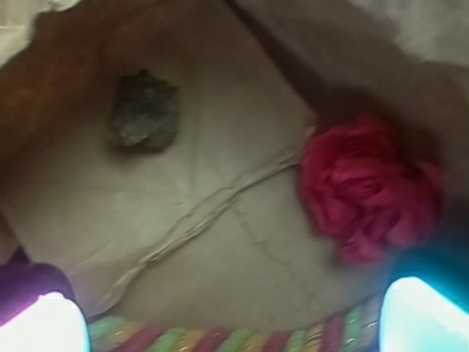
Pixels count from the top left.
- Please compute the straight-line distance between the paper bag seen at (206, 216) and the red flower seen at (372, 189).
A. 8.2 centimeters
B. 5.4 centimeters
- A.
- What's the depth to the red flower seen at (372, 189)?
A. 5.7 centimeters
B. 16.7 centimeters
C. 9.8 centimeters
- B.
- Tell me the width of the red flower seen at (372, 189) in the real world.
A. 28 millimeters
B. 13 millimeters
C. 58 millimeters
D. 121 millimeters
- C.
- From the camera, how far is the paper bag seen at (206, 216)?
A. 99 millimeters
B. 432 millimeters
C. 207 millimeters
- C.
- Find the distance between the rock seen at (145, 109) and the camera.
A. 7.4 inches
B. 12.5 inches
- A.
